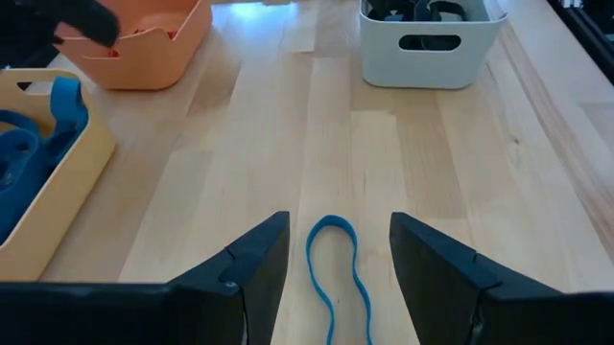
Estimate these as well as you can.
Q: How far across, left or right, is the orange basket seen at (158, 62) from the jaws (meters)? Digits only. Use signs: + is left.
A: 0.183
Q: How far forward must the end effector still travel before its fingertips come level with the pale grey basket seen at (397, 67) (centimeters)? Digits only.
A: 25.1
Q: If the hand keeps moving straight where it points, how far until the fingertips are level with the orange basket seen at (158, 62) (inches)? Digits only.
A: 11.0
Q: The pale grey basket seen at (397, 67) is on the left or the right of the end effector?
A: right
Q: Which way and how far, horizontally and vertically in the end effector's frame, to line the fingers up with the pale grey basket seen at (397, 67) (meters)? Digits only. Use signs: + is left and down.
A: -0.082, -0.051
